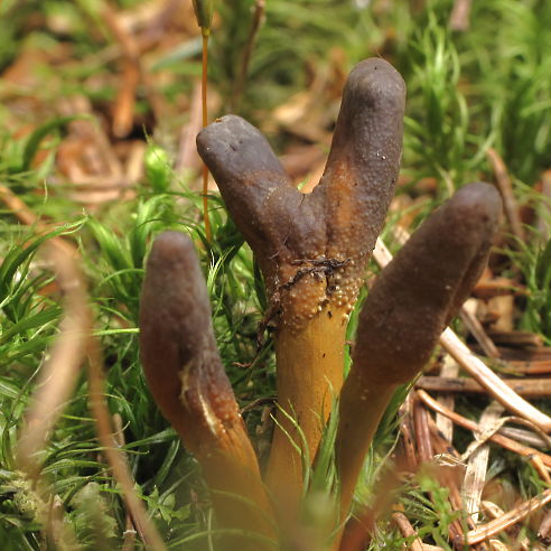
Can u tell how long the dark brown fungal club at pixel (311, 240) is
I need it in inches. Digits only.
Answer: 1.6
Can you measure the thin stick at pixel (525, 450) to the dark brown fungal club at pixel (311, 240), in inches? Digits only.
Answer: 1.4
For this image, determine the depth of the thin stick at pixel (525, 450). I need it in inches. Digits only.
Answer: 4.7
